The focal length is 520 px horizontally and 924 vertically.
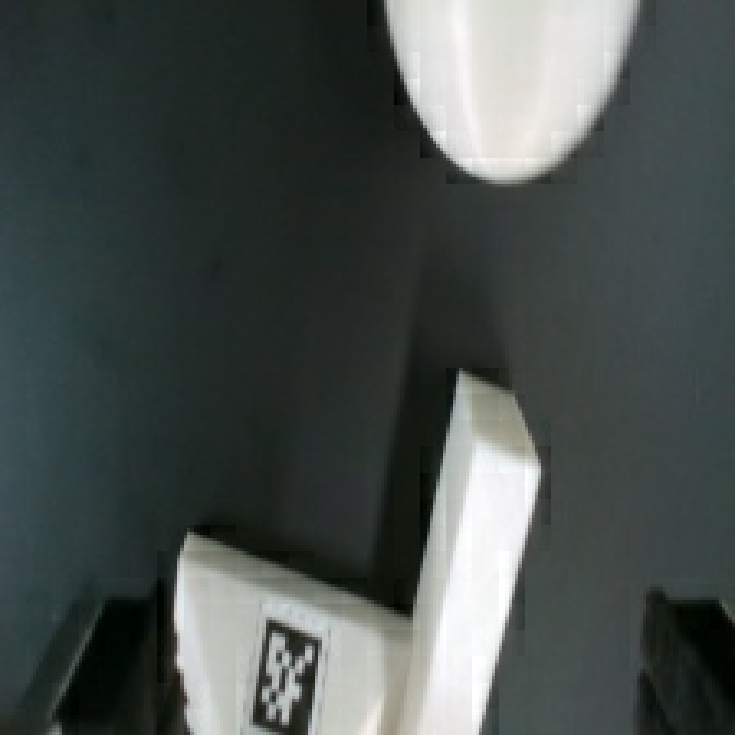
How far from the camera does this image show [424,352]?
178 millimetres

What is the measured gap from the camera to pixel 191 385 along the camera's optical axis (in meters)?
0.180

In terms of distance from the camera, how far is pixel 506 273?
17.2 centimetres

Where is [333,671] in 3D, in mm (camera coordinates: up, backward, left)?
(-62, -184, 14)

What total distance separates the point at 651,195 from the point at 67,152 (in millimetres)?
186

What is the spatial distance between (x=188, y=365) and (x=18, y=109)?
0.067m

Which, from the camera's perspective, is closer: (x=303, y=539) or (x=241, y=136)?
(x=241, y=136)

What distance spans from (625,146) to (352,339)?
94mm

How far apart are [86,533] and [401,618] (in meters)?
0.117

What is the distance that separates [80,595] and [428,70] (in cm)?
16.9

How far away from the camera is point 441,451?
18.5 centimetres

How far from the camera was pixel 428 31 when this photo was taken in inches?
4.46

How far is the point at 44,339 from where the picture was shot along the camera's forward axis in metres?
0.176

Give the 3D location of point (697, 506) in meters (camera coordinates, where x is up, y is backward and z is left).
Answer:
(-0.030, -0.191, -0.119)

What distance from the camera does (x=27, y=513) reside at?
0.189 metres

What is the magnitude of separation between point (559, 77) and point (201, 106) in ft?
0.351

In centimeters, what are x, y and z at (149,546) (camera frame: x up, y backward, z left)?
(-3.8, -19.2, 8.2)

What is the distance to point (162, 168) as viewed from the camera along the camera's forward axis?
0.541 ft

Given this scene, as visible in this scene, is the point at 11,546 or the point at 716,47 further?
the point at 11,546

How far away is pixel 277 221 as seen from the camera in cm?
16.9
